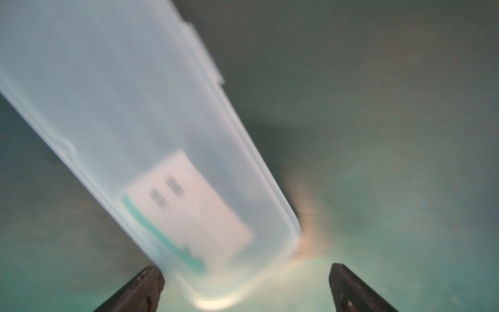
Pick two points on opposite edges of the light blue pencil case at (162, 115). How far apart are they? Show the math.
True size ≈ 9.0 cm
Edges: (84, 185), (216, 67)
Size in the image = √((216 - 84)² + (185 - 67)²) = 177 px
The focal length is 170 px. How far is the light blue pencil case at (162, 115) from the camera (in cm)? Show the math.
Distance from the camera = focal length × true size / size in the image = 170 × 9.0 / 177 = 8.6 cm
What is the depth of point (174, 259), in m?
0.106
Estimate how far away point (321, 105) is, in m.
0.104
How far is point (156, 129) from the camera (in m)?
0.092
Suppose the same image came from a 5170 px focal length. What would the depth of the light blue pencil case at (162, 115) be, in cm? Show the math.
Distance from the camera = focal length × true size / size in the image = 5170 × 9.0 / 177 = 262.9 cm
